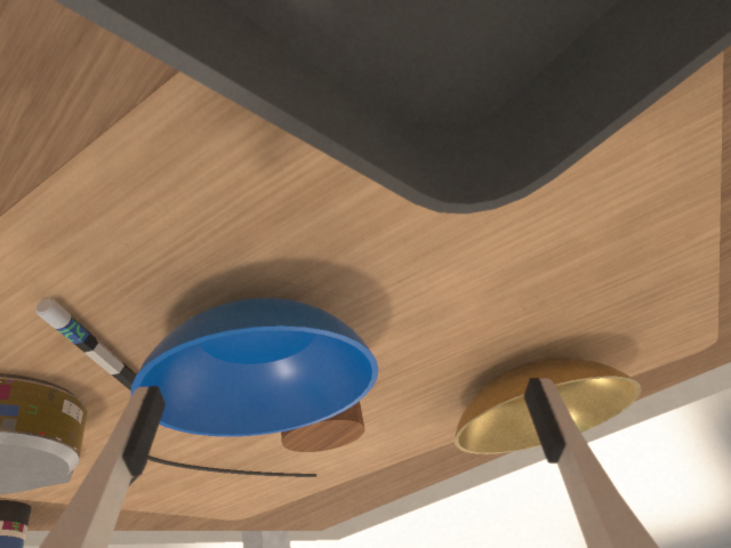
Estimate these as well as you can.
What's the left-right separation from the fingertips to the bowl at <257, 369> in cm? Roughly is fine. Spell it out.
Left by five centimetres.
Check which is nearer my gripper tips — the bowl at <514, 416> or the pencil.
The pencil.
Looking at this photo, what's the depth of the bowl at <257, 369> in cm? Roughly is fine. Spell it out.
Twenty-seven centimetres.
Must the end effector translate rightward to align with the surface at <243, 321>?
No.
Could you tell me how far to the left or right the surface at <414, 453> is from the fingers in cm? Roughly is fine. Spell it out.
Right by six centimetres.
